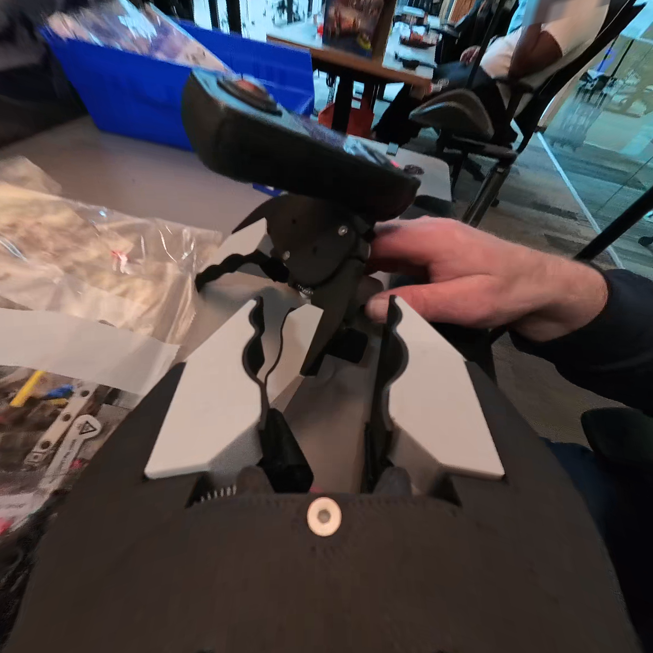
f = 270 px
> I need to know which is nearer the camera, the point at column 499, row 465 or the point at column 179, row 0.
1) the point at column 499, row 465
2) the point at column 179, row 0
1) the point at column 499, row 465
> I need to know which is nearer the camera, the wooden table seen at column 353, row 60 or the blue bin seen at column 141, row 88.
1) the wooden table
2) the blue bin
2) the blue bin
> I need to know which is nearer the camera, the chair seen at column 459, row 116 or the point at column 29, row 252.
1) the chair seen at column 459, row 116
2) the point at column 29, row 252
2) the point at column 29, row 252
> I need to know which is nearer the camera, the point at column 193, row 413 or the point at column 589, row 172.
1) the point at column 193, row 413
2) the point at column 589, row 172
1) the point at column 193, row 413
